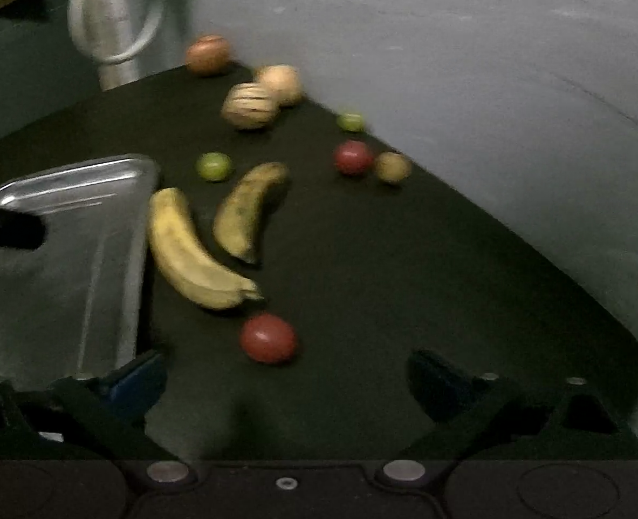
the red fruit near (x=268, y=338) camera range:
8.8 inches.
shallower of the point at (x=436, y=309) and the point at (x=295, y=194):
The point at (x=436, y=309).
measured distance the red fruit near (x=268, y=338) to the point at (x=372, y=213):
6.1 inches.
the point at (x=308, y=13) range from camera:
15.6 inches.
